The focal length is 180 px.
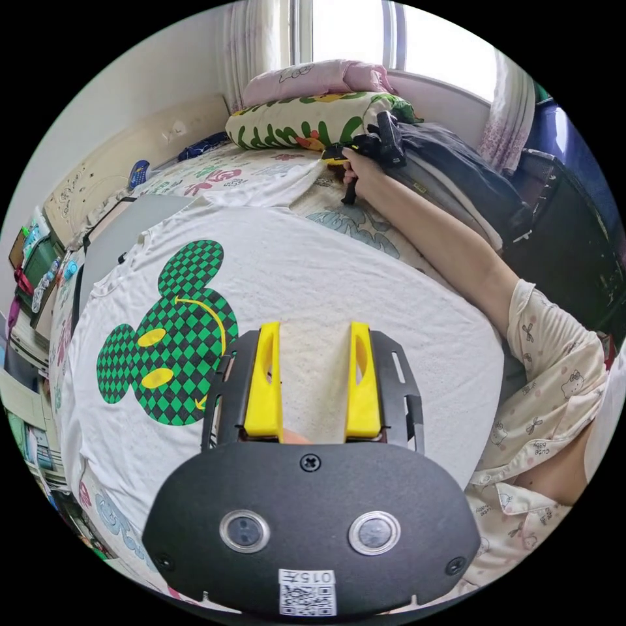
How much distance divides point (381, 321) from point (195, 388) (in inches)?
16.10

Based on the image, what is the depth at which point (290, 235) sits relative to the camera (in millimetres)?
505

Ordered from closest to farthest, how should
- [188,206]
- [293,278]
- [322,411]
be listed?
[322,411], [293,278], [188,206]

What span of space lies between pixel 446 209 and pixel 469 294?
30.4 cm

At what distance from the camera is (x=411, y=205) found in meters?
0.448

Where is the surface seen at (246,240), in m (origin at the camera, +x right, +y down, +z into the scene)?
(-0.206, -0.231, 0.486)

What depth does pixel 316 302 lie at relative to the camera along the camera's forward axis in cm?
39.5

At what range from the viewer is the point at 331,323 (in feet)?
1.215

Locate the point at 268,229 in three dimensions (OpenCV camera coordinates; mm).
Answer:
(-146, -273, 511)

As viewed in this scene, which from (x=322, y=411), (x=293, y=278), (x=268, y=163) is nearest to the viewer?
(x=322, y=411)

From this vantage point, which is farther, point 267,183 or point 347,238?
point 267,183

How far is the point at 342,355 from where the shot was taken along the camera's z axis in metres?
0.339

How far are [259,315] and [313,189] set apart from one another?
65.7 centimetres

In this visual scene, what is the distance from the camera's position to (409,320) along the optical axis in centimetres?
37.1

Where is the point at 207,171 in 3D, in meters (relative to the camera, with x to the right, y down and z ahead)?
(-0.885, -1.186, 1.021)

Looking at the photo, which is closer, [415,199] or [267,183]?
[415,199]

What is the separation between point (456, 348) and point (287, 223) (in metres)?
0.590

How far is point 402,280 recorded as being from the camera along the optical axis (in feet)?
1.395

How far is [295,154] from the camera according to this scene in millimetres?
1062

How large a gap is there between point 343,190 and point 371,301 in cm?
61.1

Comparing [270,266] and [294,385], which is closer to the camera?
[294,385]

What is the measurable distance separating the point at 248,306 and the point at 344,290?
22.0 centimetres

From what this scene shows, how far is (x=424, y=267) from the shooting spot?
0.474 meters
